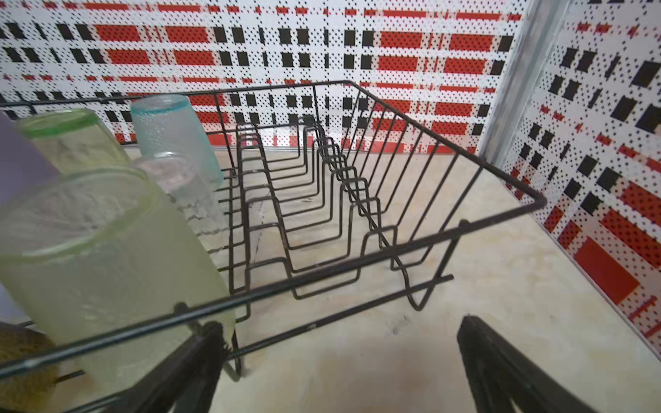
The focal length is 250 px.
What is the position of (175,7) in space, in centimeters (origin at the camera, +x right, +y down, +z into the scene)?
(-24.6, -29.9, 39.5)

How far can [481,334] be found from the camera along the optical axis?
0.279 ft

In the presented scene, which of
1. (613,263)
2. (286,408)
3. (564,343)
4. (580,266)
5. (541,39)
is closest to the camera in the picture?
(286,408)

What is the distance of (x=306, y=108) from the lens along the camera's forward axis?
483 millimetres

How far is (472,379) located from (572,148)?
1.262 ft

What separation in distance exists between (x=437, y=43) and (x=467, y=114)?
0.135m

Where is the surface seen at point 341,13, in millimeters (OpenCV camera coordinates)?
(19, -289, 384)

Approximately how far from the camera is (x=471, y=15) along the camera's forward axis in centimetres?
36.6

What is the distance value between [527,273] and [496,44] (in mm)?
352

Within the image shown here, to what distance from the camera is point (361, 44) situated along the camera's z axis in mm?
408

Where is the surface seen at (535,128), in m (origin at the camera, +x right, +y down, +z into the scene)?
(0.337, -0.121, 0.382)

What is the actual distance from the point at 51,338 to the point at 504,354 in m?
0.183

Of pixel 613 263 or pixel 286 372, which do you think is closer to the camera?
pixel 286 372

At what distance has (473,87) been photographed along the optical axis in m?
0.423

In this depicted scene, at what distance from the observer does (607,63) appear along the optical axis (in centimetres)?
27.2

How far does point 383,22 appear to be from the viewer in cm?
38.5

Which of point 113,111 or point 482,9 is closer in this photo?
point 482,9

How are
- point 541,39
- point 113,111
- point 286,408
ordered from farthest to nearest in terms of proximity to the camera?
1. point 113,111
2. point 541,39
3. point 286,408

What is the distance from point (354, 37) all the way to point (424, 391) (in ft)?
1.481

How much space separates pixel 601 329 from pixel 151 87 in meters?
0.703

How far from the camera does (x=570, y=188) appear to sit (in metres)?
0.321

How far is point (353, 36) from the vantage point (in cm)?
40.1
